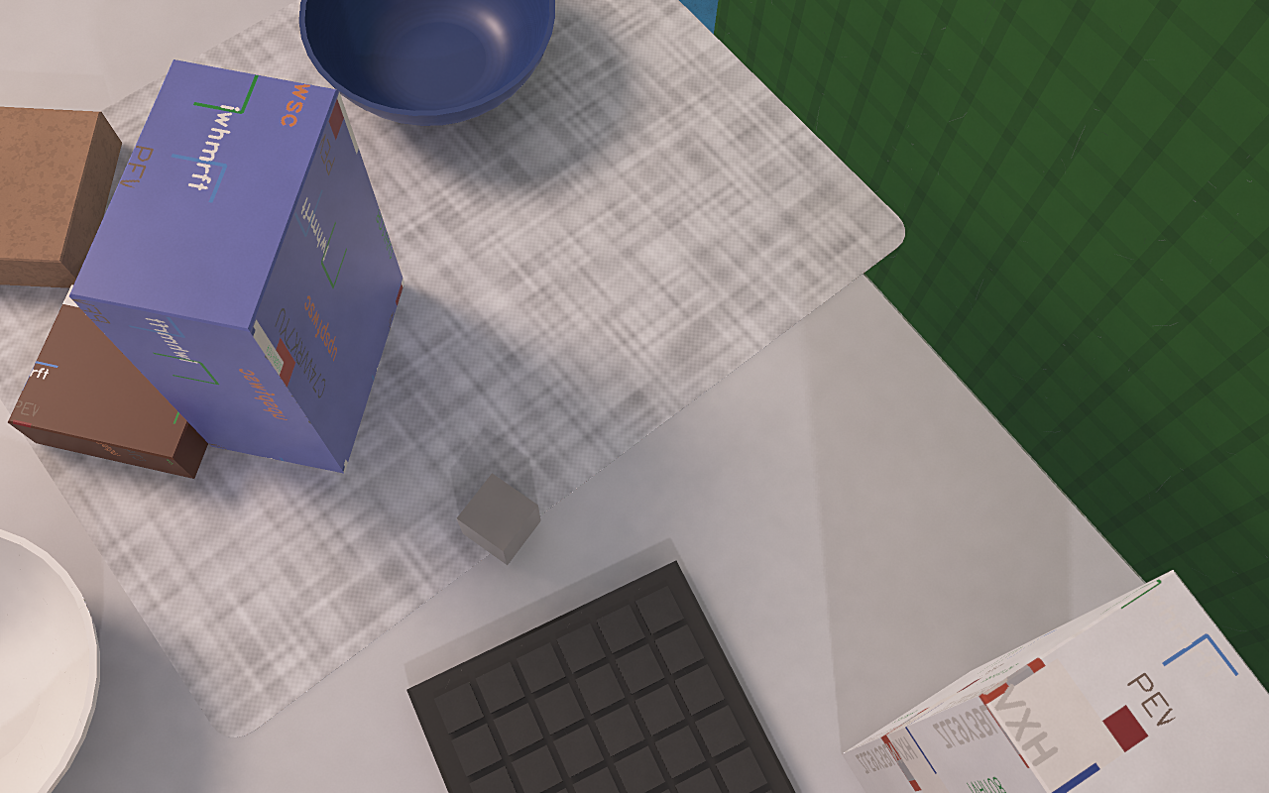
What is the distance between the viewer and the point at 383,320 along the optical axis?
0.54 metres

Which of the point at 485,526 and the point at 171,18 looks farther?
the point at 171,18

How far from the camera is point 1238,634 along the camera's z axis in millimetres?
1016

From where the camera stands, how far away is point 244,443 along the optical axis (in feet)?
1.70

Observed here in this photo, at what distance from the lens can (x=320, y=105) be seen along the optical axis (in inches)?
16.61

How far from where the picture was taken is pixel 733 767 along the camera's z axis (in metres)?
0.47

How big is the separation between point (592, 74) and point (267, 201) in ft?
0.87

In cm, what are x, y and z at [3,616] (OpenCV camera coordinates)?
(-27.7, 9.7, 49.6)

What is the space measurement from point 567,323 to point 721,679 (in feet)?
0.62

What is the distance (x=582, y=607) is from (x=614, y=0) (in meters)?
0.35

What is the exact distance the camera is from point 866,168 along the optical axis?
1094 mm

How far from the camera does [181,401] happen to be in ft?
1.56

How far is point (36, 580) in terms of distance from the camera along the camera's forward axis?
19.07 inches

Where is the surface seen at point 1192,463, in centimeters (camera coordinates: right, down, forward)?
(46.2, 5.5, 93.4)

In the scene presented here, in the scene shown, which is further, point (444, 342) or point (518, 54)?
point (518, 54)

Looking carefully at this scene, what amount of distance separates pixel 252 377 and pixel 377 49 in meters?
0.26

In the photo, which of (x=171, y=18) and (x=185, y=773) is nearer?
(x=185, y=773)

